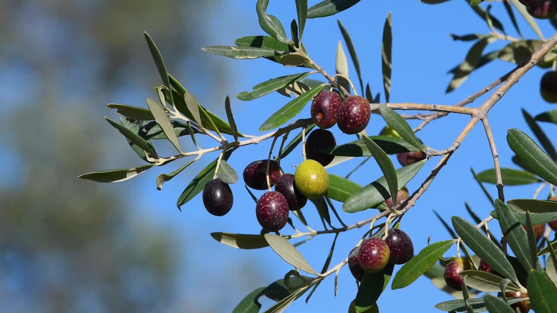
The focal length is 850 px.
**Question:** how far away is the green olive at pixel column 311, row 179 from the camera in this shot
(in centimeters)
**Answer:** Around 40.2 cm.

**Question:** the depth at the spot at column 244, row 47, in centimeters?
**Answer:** 44.2 cm.

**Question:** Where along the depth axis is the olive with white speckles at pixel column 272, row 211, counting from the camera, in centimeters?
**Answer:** 40.1 cm.

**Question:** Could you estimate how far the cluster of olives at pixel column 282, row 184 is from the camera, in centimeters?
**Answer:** It's about 41.8 cm away.

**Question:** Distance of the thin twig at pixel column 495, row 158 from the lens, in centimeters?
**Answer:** It's about 42.3 cm away.

